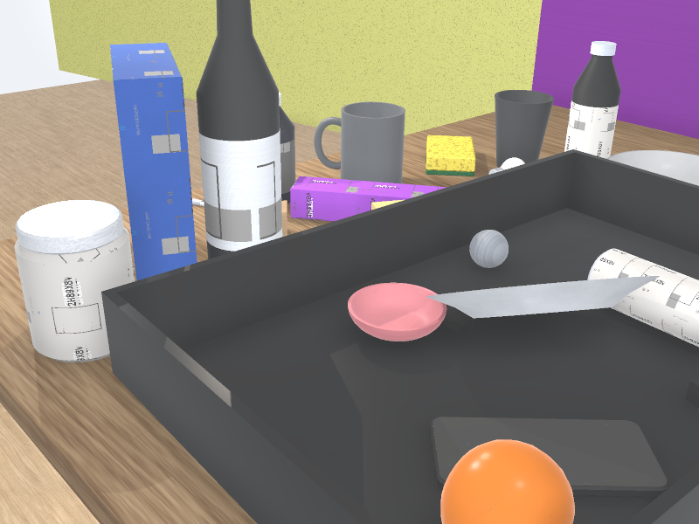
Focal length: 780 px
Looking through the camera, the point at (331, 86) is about 4078mm away.
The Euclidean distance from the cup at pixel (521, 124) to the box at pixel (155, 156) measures 564mm.
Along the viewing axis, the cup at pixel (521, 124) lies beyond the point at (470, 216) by 207mm.
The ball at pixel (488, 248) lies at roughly 785mm from the camera.
